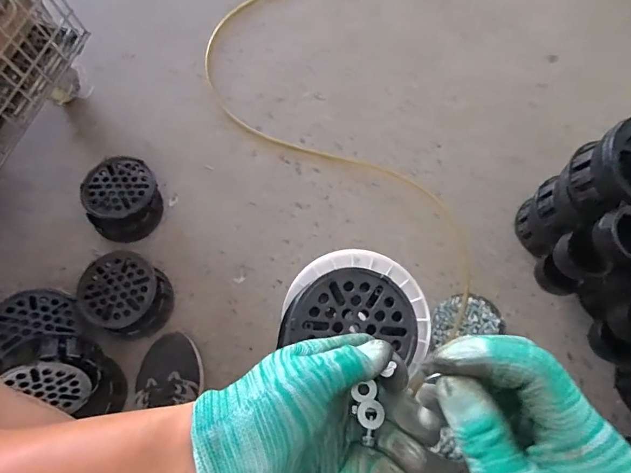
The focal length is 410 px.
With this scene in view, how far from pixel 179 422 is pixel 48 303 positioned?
1.979ft

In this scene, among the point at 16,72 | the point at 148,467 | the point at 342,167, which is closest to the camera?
the point at 148,467

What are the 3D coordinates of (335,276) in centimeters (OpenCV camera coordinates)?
(2.3, 4.5, 46.7)

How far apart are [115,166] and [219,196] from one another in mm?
198

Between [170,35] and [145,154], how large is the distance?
27.7 centimetres

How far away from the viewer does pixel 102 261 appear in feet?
2.368

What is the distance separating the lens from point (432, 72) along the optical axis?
874mm

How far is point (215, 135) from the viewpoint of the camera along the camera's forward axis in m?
0.829

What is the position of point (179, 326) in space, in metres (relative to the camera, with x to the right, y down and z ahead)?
(-0.244, 0.163, 0.742)

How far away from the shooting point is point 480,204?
82.4 cm

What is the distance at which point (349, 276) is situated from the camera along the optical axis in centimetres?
46.7

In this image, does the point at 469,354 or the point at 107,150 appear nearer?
the point at 469,354

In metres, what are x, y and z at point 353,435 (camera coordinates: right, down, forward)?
(0.026, 0.134, 0.278)

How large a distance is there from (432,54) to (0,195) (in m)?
0.883

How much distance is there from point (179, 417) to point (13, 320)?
61.1 cm

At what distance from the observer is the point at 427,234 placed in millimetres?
774

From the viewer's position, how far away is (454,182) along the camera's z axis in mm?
836

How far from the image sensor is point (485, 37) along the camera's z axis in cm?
87.0

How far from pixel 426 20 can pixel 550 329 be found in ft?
2.252

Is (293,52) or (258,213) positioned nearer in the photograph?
(258,213)

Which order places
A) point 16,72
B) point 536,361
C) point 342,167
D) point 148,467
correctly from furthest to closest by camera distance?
point 342,167, point 16,72, point 148,467, point 536,361

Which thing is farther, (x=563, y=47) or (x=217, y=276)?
(x=563, y=47)

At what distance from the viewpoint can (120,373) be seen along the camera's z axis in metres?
0.721
